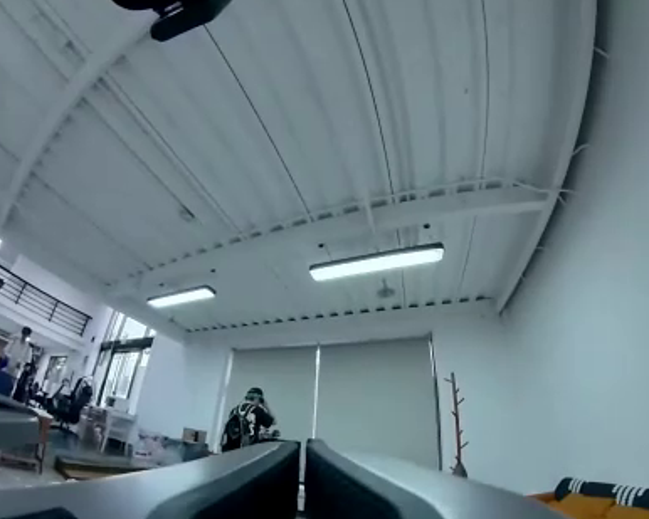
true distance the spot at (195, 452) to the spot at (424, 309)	3.89 m
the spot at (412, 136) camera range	1.66 m
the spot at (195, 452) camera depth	2.68 m
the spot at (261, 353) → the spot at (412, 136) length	3.66 m
